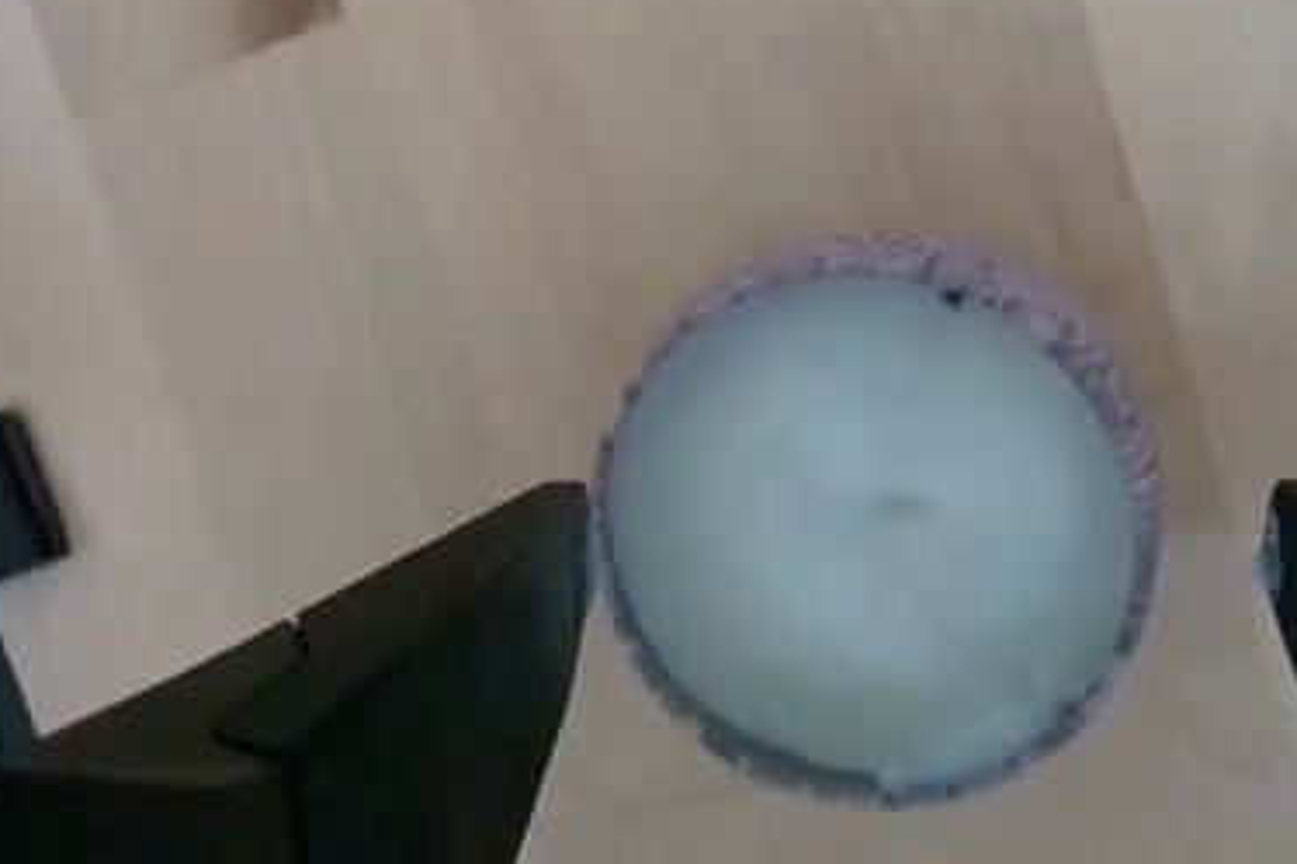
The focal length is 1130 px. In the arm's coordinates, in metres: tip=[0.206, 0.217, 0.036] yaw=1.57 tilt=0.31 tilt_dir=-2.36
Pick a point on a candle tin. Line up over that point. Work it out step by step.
Candle tin: at (879, 518)
Going straight down, the gripper lands at: (937, 499)
Offset right in the picture ≈ -0.006 m
Offset up in the picture ≈ -0.002 m
Picture right, in the arm's axes = (cos(yaw), sin(yaw)) = (cos(1.57), sin(1.57)) = (0.001, 1.000)
Picture up, in the arm's axes = (-sin(yaw), cos(yaw)) = (-1.000, 0.001)
Move = offset right × picture right + offset up × picture up = -0.006 × (0.001, 1.000) + (-0.002) × (-1.000, 0.001) = (0.002, -0.006) m
Target = tip + move = (0.206, 0.217) + (0.002, -0.006) = (0.208, 0.211) m
Distance to move = √(0.002² + (-0.006)²) = 0.006 m
Lined up already (within 0.02 m)? 0.006 < 0.02, so yes
